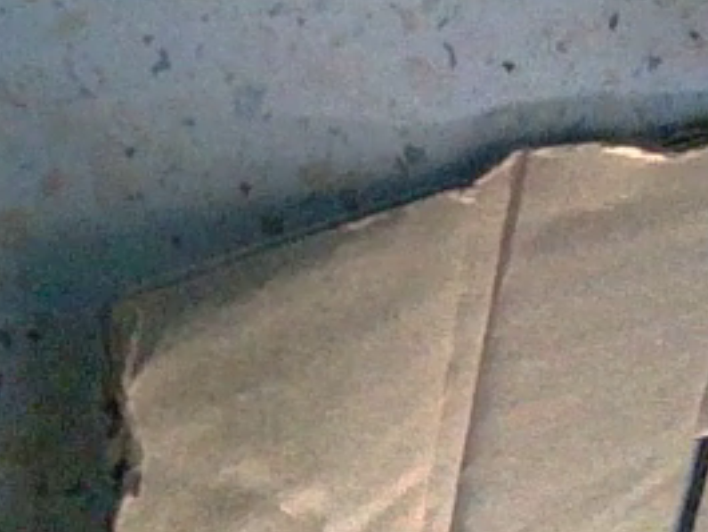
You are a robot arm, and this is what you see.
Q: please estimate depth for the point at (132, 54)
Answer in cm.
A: Close to 8.3 centimetres.
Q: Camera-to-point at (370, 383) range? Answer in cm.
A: 11.4 centimetres or so.
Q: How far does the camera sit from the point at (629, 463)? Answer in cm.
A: 15.3 centimetres.
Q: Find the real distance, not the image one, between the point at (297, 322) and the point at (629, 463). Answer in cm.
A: Best guess: 7.1 centimetres.
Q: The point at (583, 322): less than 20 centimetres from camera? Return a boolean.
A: true
